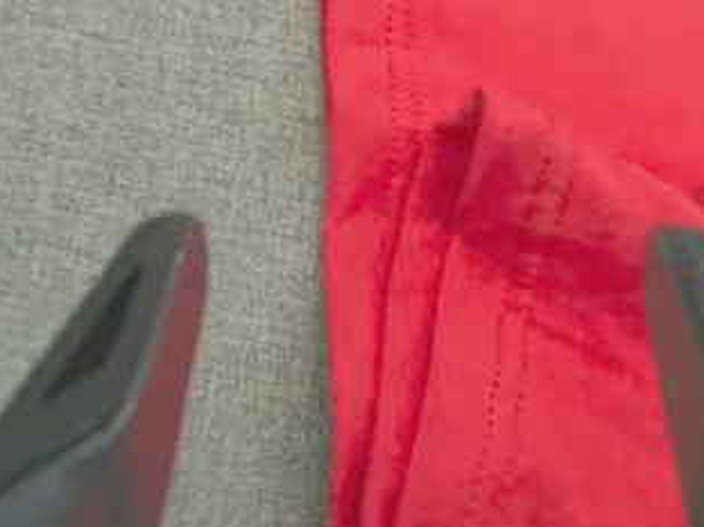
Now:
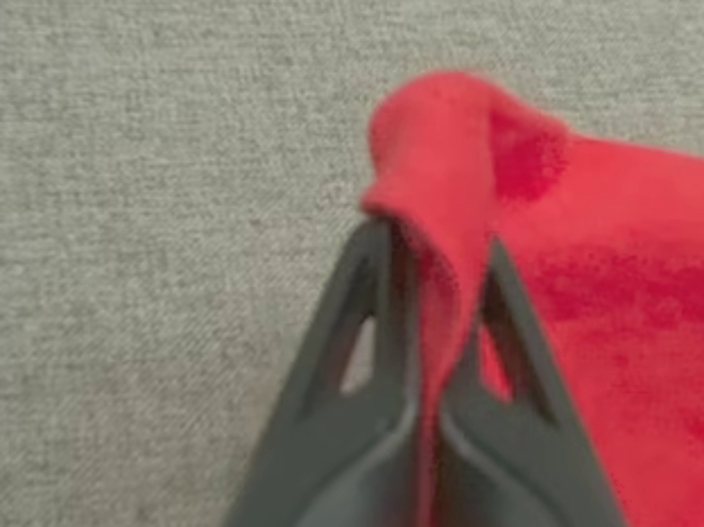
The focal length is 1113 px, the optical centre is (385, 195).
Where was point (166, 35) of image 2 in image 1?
out of view
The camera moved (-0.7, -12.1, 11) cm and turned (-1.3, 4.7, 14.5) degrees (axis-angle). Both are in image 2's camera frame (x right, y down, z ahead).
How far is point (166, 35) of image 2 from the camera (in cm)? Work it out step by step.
Match in image 1: out of view, so can't triangulate
Estimated depth ≈ 18.5 cm
